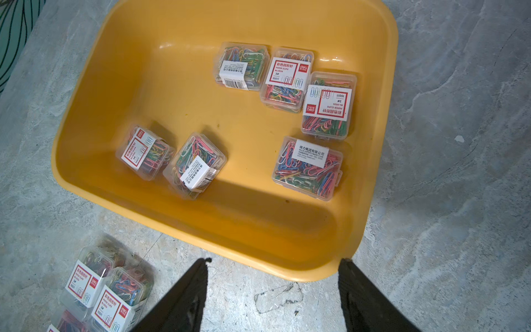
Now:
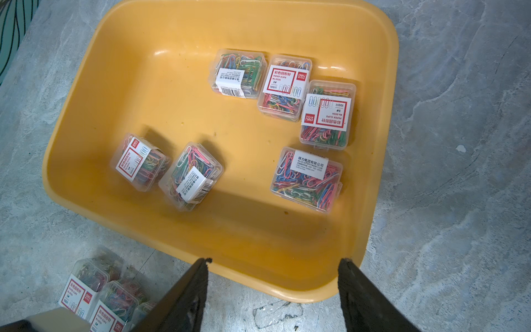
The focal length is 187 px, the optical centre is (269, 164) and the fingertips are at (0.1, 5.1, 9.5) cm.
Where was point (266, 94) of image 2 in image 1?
[269, 86]
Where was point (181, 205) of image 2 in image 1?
[184, 193]
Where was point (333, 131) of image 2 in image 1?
[334, 121]
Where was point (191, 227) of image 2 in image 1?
[195, 214]
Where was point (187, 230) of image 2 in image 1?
[191, 217]
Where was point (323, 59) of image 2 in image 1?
[325, 52]
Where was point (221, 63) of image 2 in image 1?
[224, 55]
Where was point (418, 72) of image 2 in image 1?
[418, 64]
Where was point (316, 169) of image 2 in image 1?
[317, 157]
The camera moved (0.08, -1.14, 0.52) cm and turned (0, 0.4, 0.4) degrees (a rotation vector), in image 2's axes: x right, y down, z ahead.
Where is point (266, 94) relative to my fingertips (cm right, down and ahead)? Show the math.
In image 1: (269, 86)
Lens distortion: small
With the camera's turn undone = (269, 86) rotated by (0, -0.4, -0.4) degrees = (267, 86)
Shift in y = 86 - 94 = -8 px, too small to triangulate
Depth by eye ≈ 22.0 cm
Right of the camera ≈ -0.3 cm
Down from the camera ≈ -7.7 cm
Offset = (right, down, depth) - fingertips = (-0.3, -7.7, 22.0) - (0.1, 5.1, 9.5) = (-0.4, -12.8, 12.5) cm
Between the fingers? no
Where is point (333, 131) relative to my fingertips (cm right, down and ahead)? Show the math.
In image 1: (334, 121)
Lens distortion: small, but non-square pixels can throw off triangulation
Depth by eye ≈ 19.8 cm
Right of the camera ≈ 6.8 cm
Down from the camera ≈ -3.3 cm
Offset = (right, down, depth) - fingertips = (6.8, -3.3, 19.8) - (0.1, 5.1, 9.5) = (6.7, -8.4, 10.3) cm
Between the fingers? no
